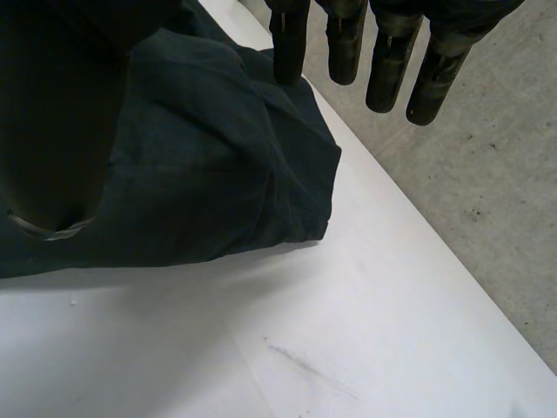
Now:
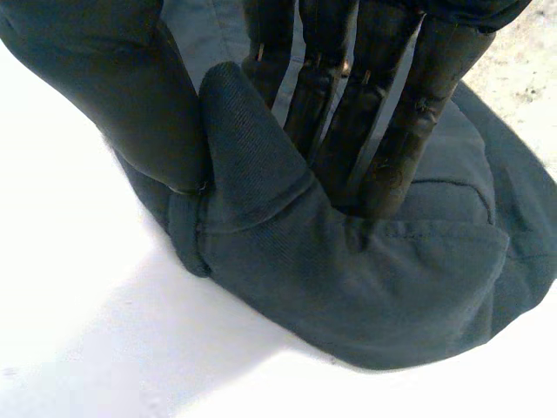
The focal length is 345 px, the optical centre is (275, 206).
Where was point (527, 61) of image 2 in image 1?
[477, 184]
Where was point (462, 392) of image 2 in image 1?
out of view
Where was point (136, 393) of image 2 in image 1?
out of view
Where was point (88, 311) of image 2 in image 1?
out of view
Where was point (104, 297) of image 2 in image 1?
out of view
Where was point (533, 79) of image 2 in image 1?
[480, 202]
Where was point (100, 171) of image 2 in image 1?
out of view
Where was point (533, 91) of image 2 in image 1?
[478, 212]
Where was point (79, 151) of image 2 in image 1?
out of view
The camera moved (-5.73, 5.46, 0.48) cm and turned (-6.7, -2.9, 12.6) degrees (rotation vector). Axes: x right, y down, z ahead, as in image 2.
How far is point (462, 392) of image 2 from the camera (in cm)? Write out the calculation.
Match in image 1: out of view, so can't triangulate
Depth by eye ≈ 14.5 cm
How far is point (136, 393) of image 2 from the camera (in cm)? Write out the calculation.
Match in image 1: out of view, so can't triangulate
Depth by eye ≈ 9.3 cm
